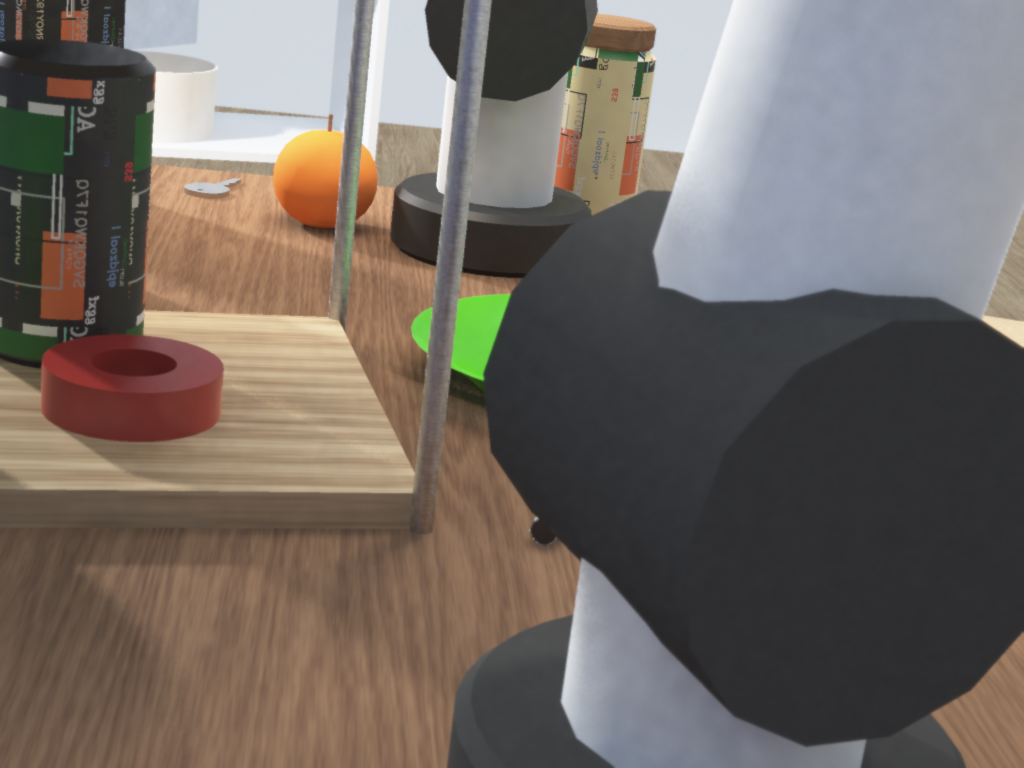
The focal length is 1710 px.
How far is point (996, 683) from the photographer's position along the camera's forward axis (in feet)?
1.794

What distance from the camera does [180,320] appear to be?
2.491 ft

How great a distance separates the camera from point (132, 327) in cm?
69.3

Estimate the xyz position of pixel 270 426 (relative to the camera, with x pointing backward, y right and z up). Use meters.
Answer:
(-0.649, -0.092, -0.016)

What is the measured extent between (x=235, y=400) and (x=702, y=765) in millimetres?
327

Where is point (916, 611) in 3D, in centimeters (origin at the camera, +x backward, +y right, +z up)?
(-37.2, 8.8, -5.0)

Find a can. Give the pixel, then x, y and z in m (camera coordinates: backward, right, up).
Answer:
(72, 193), at (-0.654, -0.169, 0.073)

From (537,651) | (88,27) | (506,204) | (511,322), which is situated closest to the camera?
(511,322)

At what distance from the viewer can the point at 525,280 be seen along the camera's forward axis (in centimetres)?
42.7

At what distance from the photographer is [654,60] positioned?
3.417 ft

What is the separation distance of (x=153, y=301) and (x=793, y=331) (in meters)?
0.533

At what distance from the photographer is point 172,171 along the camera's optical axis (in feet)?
3.596

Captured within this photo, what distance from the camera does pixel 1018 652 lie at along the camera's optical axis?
57.0 cm

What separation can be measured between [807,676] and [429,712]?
0.503 feet

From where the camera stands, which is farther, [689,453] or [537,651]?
[537,651]

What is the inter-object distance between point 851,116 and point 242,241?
64.0cm

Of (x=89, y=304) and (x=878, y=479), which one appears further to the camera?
(x=89, y=304)

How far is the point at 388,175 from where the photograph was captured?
180.40 inches
